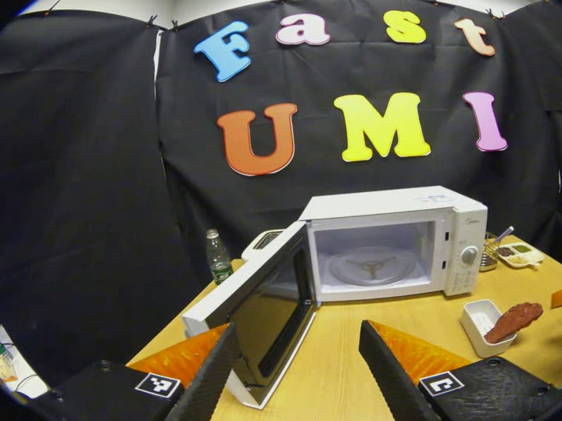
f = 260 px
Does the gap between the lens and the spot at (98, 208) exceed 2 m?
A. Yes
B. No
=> B
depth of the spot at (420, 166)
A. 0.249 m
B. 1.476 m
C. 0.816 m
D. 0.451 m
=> C
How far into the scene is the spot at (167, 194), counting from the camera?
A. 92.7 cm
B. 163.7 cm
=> A
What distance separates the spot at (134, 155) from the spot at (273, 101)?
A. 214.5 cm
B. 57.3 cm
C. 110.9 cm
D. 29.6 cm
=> B
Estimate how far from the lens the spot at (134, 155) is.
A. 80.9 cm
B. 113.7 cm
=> A
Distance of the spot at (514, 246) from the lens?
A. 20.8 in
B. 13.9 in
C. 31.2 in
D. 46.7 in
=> A
